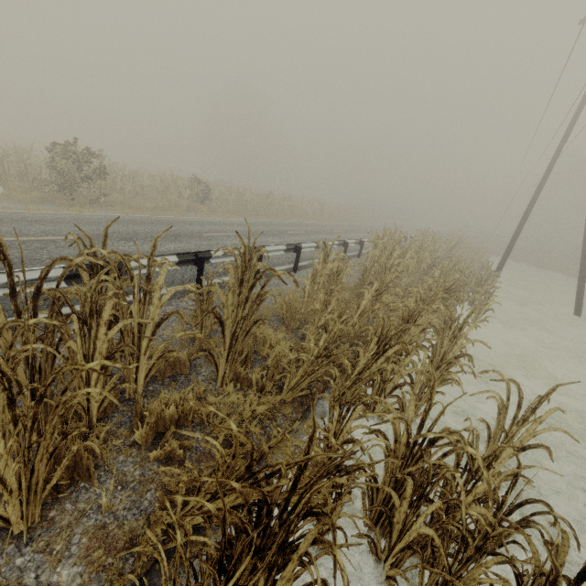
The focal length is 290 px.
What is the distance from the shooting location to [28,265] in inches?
219

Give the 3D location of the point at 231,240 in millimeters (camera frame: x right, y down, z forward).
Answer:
(-2363, -2013, 11203)

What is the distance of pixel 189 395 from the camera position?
3.30m

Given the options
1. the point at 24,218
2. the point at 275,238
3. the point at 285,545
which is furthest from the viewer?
the point at 275,238

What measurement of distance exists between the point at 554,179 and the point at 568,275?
25.6 meters

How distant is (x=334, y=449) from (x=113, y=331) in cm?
220

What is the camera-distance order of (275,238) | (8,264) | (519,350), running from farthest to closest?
(275,238)
(519,350)
(8,264)

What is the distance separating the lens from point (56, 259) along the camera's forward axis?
2342 mm

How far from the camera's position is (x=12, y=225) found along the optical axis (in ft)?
24.5

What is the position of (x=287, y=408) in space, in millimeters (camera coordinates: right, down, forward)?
(-67, 1545, 3908)

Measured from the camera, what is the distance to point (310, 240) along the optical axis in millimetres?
15234

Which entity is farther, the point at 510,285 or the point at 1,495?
the point at 510,285

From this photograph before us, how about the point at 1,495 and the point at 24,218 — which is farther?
the point at 24,218

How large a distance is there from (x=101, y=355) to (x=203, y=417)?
1.21 m

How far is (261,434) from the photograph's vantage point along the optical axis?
3547mm

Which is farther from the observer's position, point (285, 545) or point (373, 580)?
point (373, 580)

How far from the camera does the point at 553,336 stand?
37.8 feet

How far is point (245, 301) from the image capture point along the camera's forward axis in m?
3.53

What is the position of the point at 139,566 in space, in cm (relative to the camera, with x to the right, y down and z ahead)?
(-116, 207, 222)
